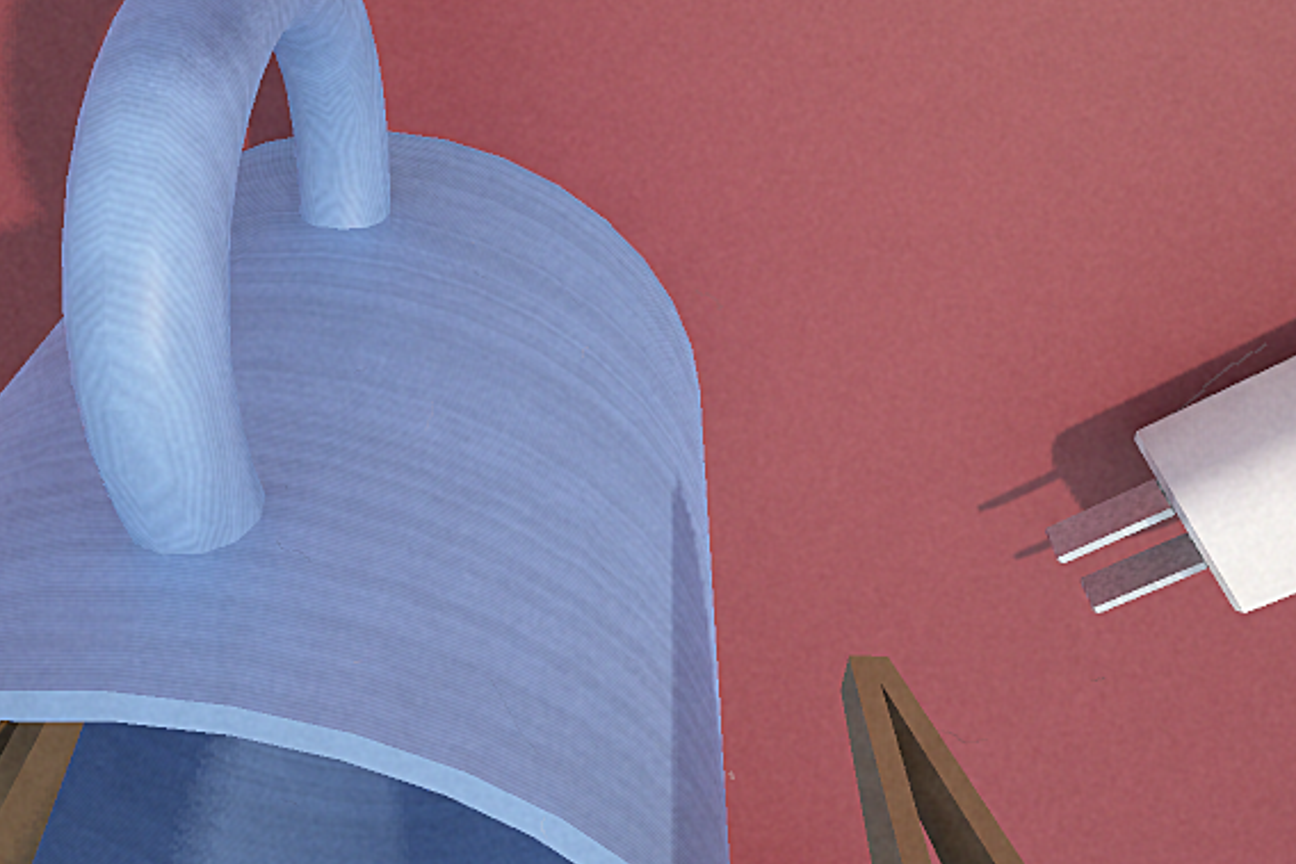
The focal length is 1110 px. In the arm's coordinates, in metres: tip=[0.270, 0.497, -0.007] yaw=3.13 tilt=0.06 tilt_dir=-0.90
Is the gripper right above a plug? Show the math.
Plug: pixel (1228, 493)
Going straight down, the gripper lands at: (534, 282)
Offset right in the picture ≈ 0.092 m
Offset up in the picture ≈ -0.020 m
Picture right, in the arm's axes = (cos(yaw), sin(yaw)) = (cos(3.13), sin(3.13)) = (-1.000, 0.012)
Picture up, in the arm's axes = (-sin(yaw), cos(yaw)) = (-0.012, -1.000)
Move = offset right * picture right + offset up * picture up = 0.092 * (-1.000, 0.012) + (-0.020) * (-0.012, -1.000) = (-0.092, 0.021) m
New position = tip + move = (0.270, 0.497) + (-0.092, 0.021) = (0.178, 0.518) m
Distance to move = sqrt((-0.092)^2 + 0.021^2) = 0.094 m
Lined up (within 0.02 m)? 0.094 >= 0.02, so no
